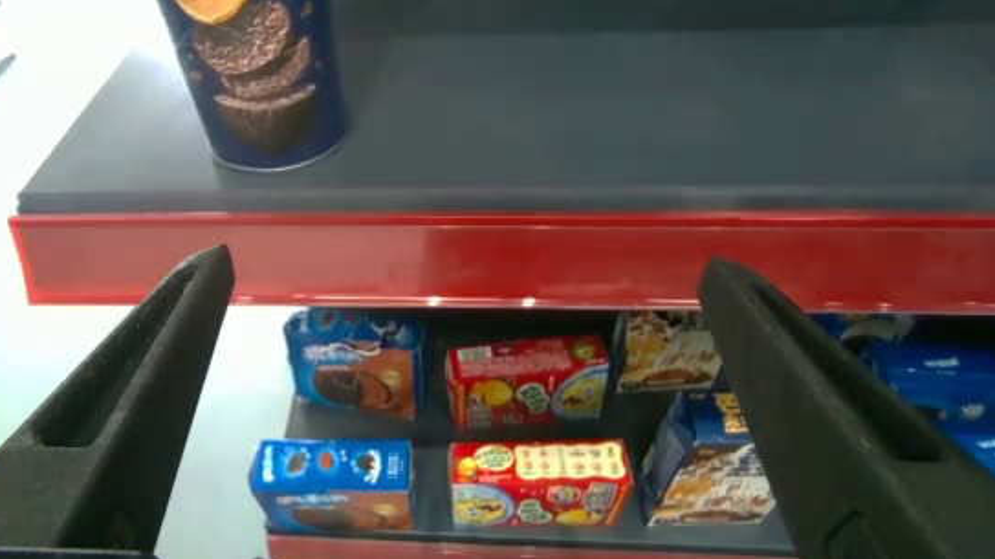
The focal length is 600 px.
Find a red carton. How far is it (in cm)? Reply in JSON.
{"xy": [554, 481], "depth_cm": 49.0}
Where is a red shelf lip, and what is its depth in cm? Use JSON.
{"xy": [851, 261], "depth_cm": 23.2}
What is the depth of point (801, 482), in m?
0.091
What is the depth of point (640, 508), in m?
0.539
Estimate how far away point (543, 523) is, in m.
0.534
